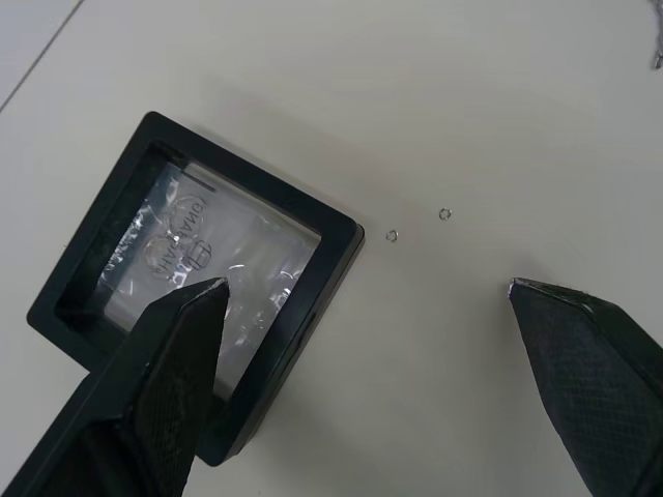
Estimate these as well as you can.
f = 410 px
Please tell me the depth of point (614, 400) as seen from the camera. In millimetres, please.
Point (614, 400) sits about 64 millimetres away.

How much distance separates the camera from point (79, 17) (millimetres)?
Maybe 161 millimetres.

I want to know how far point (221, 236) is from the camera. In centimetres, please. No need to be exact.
The camera is 12 centimetres from point (221, 236).

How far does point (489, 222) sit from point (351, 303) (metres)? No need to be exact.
It comes to 0.04 metres.

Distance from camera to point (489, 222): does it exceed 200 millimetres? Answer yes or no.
No

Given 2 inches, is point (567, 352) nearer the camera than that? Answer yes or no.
No

